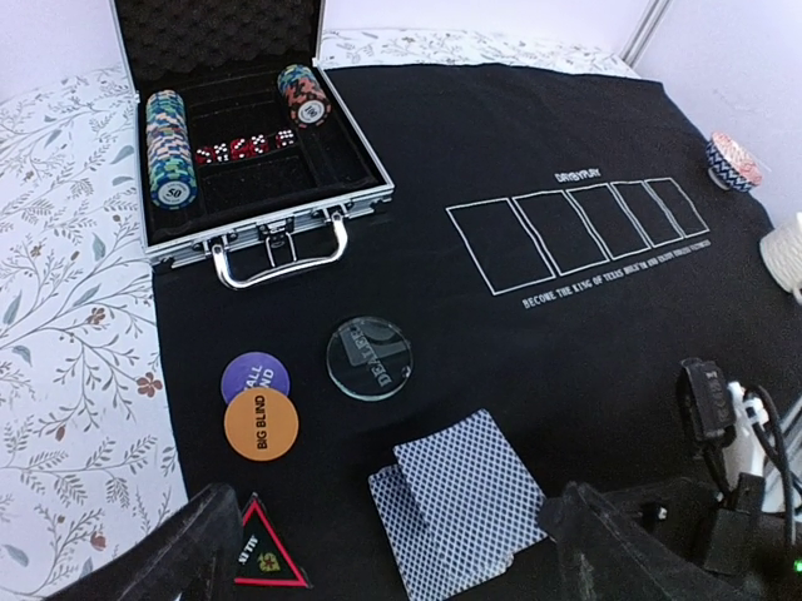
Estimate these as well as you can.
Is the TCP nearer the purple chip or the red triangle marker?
The red triangle marker

